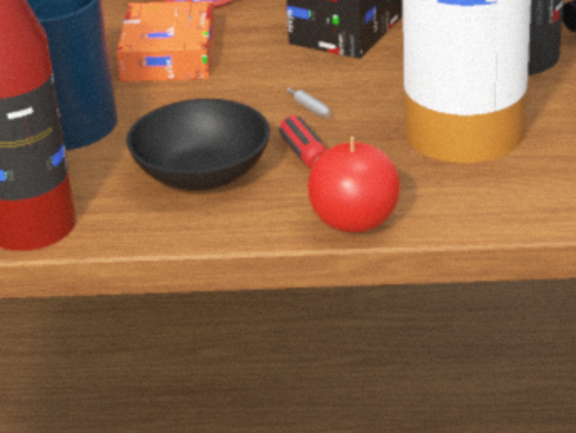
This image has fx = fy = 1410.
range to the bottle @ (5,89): 870 mm.
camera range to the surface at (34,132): 894 mm.
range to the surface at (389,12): 1161 mm.
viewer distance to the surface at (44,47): 880 mm.
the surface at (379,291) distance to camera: 2209 mm.
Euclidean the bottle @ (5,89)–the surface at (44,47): 36 mm.
